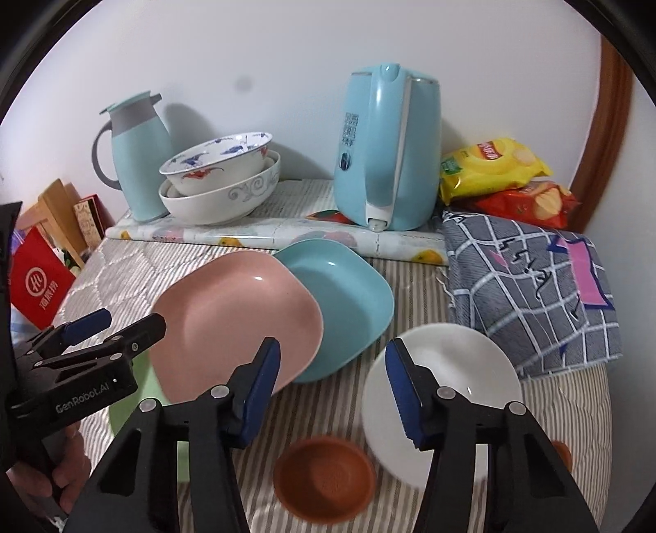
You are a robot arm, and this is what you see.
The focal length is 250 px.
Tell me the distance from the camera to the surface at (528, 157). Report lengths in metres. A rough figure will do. 0.24
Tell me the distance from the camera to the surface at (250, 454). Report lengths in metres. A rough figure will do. 0.16
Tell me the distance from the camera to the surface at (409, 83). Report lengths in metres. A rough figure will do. 0.18
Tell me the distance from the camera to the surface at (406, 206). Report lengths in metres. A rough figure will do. 0.28
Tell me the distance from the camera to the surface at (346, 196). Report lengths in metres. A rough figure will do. 0.31
